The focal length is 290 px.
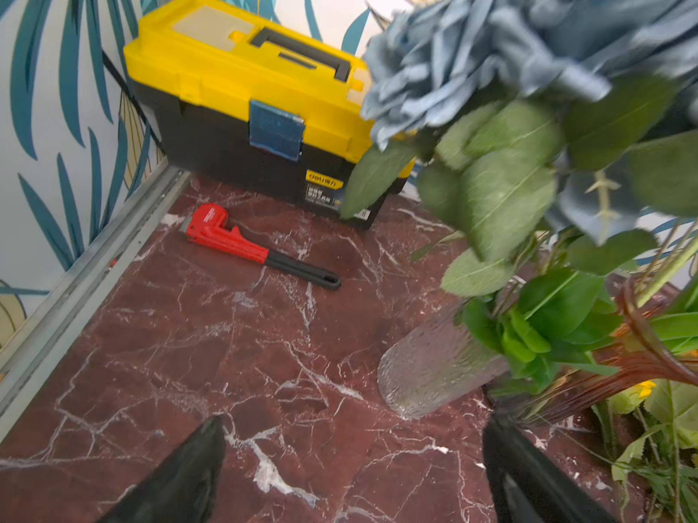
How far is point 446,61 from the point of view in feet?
0.407

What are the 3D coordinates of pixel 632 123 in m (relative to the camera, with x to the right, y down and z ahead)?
(0.098, -0.045, 0.099)

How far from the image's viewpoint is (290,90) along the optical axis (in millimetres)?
338

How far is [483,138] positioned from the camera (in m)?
0.121

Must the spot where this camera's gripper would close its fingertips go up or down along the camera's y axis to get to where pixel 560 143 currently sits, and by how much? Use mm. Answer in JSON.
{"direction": "up", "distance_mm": 99}

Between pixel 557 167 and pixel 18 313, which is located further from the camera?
pixel 18 313

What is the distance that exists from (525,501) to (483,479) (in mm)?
346

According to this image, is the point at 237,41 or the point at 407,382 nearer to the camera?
the point at 407,382

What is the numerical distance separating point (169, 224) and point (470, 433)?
474 mm

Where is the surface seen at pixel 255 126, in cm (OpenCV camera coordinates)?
(-11.5, -15.7, 36.4)

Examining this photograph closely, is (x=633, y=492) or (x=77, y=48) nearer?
(x=77, y=48)

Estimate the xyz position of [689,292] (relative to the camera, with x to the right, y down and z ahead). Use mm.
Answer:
(310, 27, 260)

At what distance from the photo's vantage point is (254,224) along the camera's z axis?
0.445 metres

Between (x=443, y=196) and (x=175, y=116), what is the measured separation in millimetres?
383

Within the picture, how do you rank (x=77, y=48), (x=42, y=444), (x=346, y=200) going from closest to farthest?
(x=346, y=200) → (x=42, y=444) → (x=77, y=48)

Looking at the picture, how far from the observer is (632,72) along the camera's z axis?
97mm

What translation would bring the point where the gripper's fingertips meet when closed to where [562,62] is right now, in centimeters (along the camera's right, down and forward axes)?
(7.2, -11.5, 0.5)

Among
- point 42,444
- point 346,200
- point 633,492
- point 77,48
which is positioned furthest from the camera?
point 633,492

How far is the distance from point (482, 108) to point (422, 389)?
25.2cm

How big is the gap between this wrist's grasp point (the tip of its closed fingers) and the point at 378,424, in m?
0.283

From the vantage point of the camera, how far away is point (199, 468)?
80mm

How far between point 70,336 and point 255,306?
7.22 inches

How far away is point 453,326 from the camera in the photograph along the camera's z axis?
0.806 feet

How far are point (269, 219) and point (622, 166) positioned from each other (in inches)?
16.35

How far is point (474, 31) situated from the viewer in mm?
114

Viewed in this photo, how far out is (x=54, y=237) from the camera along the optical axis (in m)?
0.350

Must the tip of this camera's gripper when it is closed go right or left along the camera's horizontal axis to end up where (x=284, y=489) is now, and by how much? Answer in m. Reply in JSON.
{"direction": "left", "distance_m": 0.065}
